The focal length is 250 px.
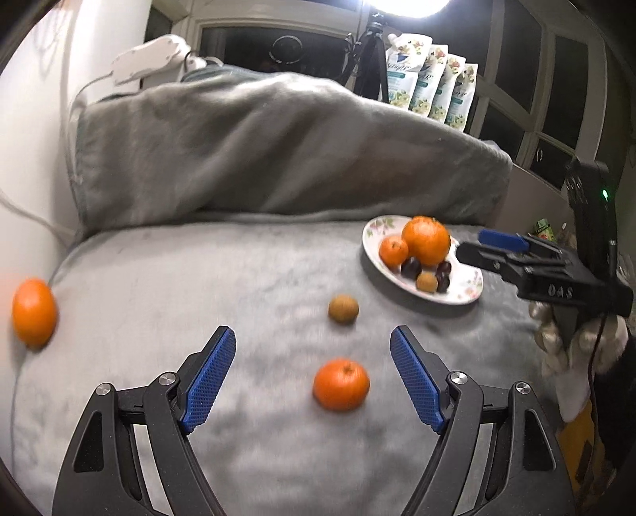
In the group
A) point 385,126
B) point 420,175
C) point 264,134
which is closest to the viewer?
point 264,134

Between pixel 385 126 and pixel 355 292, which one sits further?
pixel 385 126

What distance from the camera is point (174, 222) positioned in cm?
31.0

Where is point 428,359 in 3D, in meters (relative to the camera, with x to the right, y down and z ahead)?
(0.047, 0.039, 0.086)

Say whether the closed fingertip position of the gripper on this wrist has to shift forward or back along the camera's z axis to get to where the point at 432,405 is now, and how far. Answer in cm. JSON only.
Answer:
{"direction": "back", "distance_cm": 6.5}

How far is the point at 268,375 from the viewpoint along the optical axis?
0.178 metres

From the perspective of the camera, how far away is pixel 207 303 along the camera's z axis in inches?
8.77

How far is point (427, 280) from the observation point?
267 millimetres

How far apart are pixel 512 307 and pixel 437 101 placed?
0.510 m

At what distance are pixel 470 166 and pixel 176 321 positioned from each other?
53.3cm

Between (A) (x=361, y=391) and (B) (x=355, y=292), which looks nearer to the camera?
(A) (x=361, y=391)

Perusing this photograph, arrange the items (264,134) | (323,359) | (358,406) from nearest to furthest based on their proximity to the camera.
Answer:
(358,406), (323,359), (264,134)

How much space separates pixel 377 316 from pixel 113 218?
0.377 m

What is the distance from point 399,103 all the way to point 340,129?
0.938 ft

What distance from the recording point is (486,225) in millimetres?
496

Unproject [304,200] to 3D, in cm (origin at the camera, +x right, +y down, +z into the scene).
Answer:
(-1.2, -9.5, 35.8)

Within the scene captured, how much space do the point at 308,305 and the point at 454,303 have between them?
0.519 ft

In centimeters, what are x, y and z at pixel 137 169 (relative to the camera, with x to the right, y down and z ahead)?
(-23.6, -12.7, 24.8)

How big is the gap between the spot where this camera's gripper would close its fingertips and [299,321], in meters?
0.099

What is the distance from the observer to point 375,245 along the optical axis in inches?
12.23

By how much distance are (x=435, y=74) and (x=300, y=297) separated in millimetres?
588

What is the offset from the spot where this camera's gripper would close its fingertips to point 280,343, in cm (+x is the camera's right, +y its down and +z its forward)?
(-2.8, 3.5, 7.4)

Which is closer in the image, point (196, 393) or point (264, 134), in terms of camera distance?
point (196, 393)

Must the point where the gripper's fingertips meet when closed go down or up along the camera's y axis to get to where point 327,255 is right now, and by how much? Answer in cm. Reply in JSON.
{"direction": "up", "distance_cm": 4.5}

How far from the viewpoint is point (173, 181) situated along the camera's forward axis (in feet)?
0.888

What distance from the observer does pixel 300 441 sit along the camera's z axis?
0.454 ft

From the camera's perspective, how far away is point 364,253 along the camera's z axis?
324 mm
